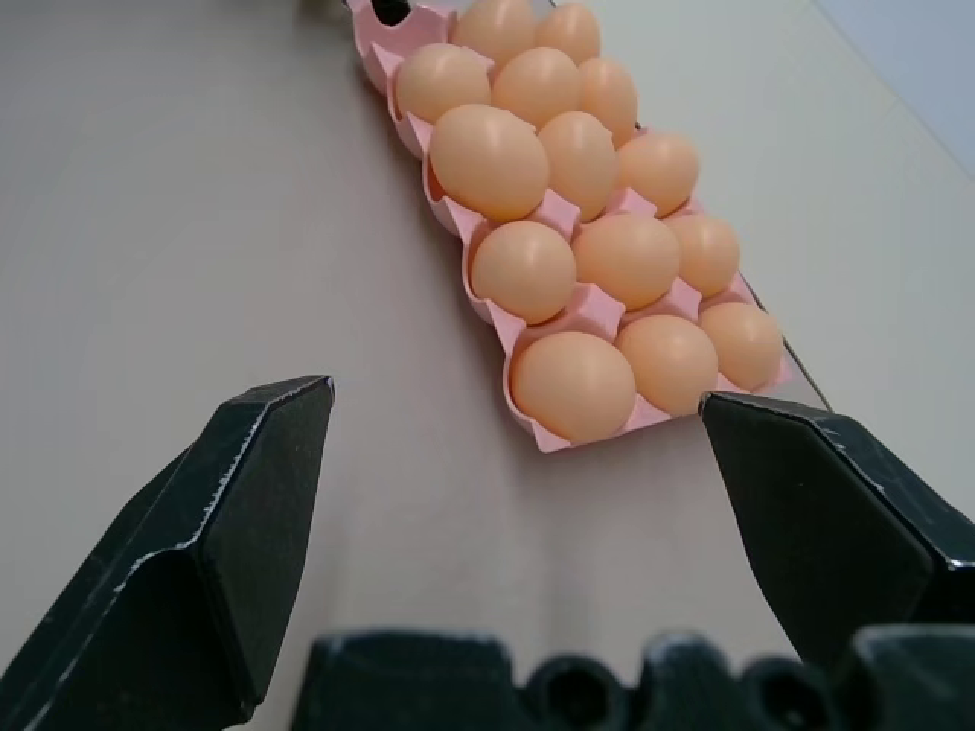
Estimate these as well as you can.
Estimate how far from the lens the egg located at (573,384) is. Answer in inches.
8in
is the egg located at (573,384) thinner than 1in across
True or false?
false
